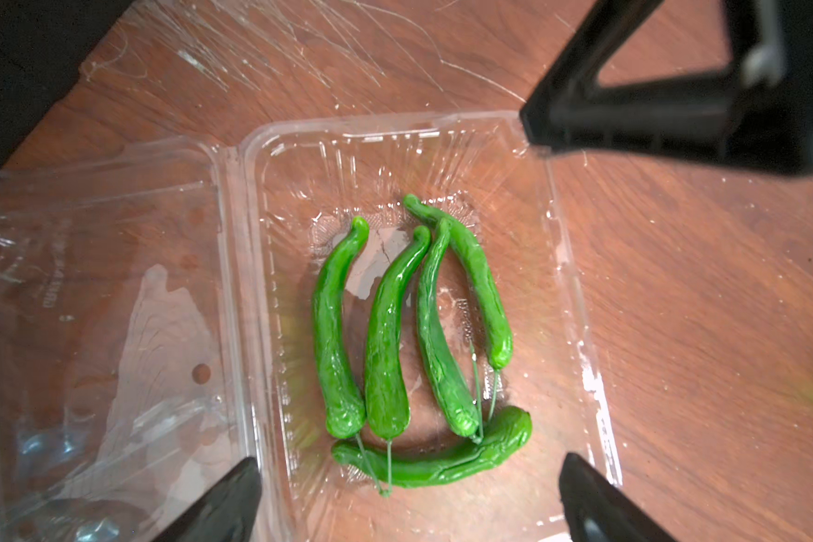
Prompt: Drag the container at (148, 258) horizontally toward the nearest side edge of the frame. Which of its sides is at the front, right or left? Return JSON.
Response: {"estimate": "left"}

Prompt: Would the container at (148, 258) mostly fit inside a crop of the image's left half? Return JSON.
Response: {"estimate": "yes"}

